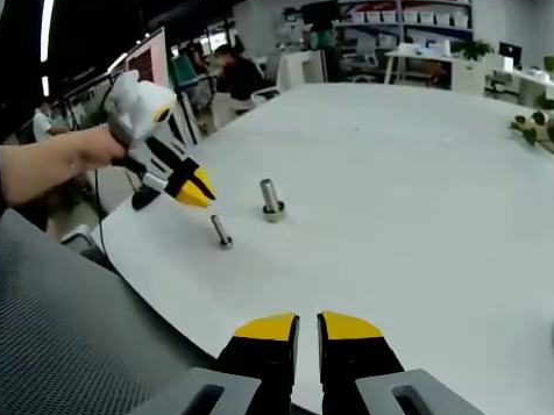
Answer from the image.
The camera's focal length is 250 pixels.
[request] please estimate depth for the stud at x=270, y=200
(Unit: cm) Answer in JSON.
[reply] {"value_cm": 37.3}
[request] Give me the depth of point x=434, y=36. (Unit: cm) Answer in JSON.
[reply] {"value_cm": 333.7}
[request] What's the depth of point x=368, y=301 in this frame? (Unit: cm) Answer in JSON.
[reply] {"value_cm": 24.7}
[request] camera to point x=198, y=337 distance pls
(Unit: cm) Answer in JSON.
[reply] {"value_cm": 25.5}
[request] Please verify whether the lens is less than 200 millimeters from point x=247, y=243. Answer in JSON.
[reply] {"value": false}
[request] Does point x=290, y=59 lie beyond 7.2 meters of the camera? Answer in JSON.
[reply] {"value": false}
